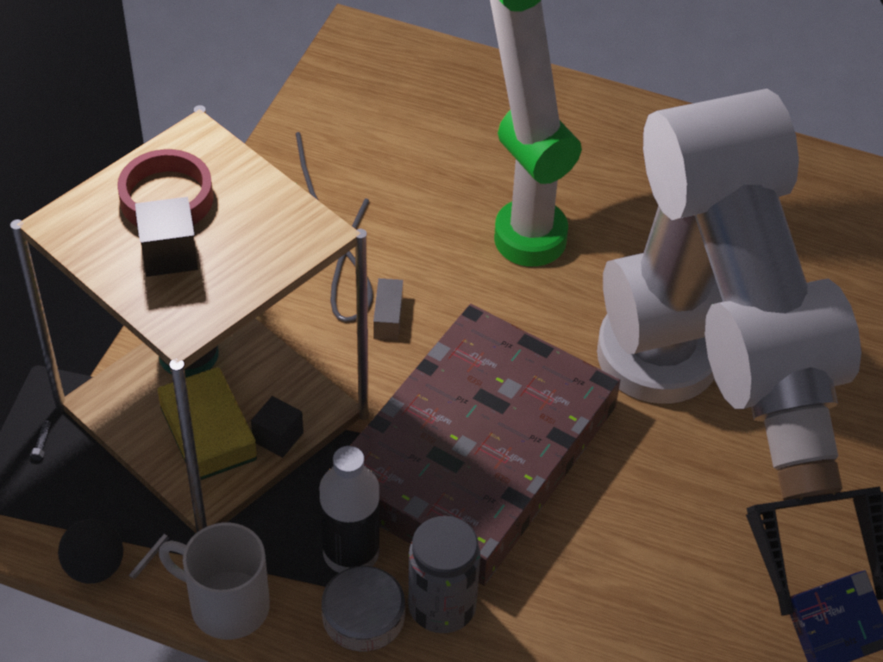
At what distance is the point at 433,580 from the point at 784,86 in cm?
198.0

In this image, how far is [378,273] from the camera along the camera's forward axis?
6.890 ft

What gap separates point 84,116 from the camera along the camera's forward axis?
258.7 cm

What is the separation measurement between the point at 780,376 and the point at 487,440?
1.146ft

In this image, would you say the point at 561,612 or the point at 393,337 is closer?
the point at 561,612

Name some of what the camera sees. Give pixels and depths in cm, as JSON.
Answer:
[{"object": "sponge", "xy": [211, 423], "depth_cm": 189.0}]

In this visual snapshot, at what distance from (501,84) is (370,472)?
74.6 centimetres

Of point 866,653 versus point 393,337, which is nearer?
point 866,653

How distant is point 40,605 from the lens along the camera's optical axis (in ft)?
8.706

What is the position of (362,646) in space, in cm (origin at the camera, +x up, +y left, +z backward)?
(-31.9, 8.0, -176.3)

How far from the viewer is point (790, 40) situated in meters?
3.511

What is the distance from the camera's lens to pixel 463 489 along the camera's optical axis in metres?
1.842

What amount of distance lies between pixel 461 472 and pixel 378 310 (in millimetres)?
259

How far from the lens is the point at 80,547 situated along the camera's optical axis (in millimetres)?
1774

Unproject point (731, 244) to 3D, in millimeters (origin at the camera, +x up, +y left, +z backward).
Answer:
(84, -281, -1689)

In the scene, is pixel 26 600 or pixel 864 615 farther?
pixel 26 600

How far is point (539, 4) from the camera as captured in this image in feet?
5.918

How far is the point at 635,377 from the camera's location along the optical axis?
1.966 meters
